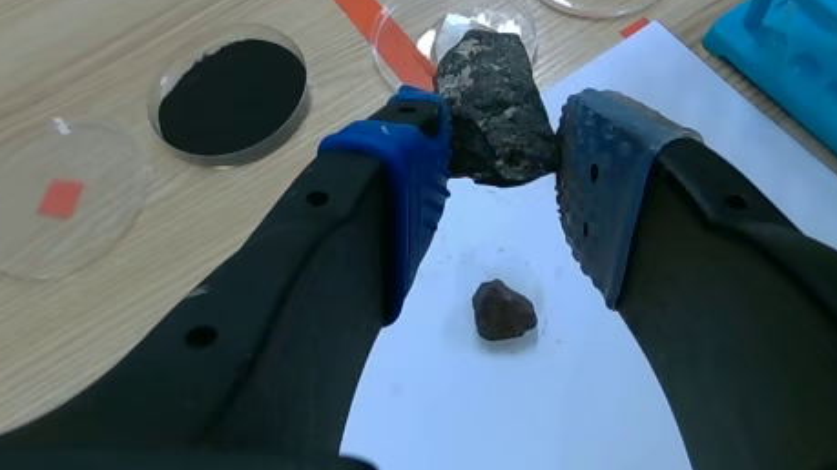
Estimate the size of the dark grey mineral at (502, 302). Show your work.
Real size ≈ 2.4 cm
Opposite edges: (498, 280), (509, 337)
Size in pixels = √((509 - 498)² + (337 - 280)²) = 58 px
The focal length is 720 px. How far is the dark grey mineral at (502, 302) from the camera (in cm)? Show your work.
Distance from the camera = focal length · real size / size in pixels = 720 · 2.4 / 58 = 29.8 cm
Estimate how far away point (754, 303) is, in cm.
8.9
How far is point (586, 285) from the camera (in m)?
0.324
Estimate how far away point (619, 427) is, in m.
0.291
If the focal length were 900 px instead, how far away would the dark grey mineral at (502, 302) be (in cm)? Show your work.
Distance from the camera = focal length · real size / size in pixels = 900 · 2.4 / 58 = 37.2 cm
